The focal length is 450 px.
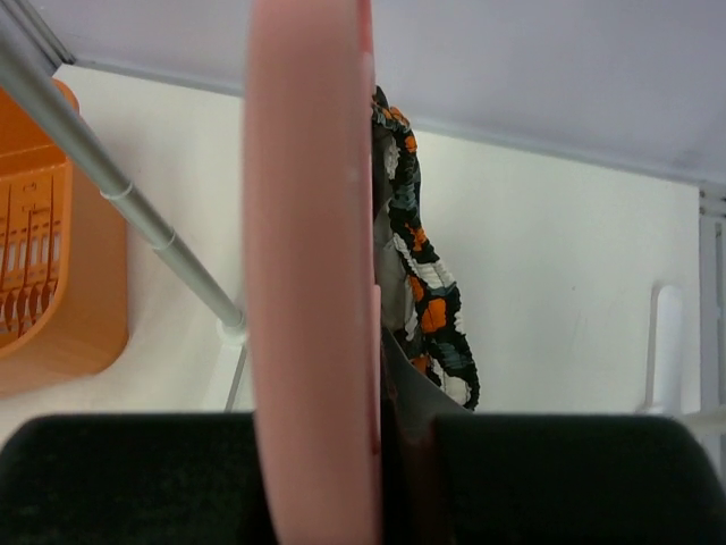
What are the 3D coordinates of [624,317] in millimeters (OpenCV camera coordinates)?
(332, 52, 570)

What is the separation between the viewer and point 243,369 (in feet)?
1.824

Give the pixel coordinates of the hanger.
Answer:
(312, 284)

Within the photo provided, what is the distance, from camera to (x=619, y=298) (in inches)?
22.89

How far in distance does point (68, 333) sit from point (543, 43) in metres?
0.643

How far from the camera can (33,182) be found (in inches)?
26.41

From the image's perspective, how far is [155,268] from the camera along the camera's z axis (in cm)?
62.5

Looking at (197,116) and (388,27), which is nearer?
(388,27)

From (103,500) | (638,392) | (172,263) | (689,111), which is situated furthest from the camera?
(689,111)

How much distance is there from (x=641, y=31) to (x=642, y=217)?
24.7cm

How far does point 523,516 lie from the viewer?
0.096 ft

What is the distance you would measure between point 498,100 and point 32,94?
23.10 inches

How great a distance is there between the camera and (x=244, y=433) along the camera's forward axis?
0.125 feet

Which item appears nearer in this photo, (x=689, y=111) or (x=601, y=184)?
(x=689, y=111)

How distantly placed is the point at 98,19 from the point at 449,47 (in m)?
0.586

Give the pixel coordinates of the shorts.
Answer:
(425, 290)

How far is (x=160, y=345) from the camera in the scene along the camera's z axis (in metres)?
0.579

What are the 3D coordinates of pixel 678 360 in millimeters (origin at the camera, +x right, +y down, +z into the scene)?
(374, 100, 528)

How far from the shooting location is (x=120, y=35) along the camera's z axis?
2.449 feet
